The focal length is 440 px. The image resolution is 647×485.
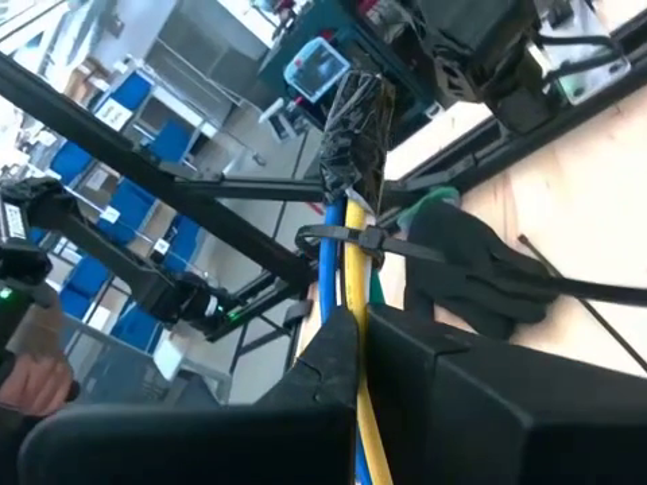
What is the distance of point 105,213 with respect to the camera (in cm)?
332.3

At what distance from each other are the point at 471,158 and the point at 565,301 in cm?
19.3

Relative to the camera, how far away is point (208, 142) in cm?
436.3

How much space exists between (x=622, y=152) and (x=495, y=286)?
146mm

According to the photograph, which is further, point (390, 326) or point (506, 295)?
point (506, 295)

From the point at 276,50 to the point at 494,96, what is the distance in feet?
6.680

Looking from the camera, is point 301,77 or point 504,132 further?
point 301,77

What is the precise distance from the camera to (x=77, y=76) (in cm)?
369.4

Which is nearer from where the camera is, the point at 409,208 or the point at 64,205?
the point at 409,208

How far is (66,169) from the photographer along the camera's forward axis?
312.4 cm

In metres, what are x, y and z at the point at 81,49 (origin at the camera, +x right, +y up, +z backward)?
(-2.154, 1.721, -3.823)

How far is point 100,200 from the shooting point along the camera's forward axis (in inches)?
136.69

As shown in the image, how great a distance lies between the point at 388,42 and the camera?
2.217m

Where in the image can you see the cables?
(344, 291)

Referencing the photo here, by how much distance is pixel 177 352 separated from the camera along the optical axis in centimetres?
146.5

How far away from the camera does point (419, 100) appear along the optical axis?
91.97 inches

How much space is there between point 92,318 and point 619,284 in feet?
11.531

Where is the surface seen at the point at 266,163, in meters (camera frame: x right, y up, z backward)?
(-0.547, 0.750, -4.151)

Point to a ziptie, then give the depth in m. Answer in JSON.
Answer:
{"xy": [355, 241], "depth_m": 0.108}
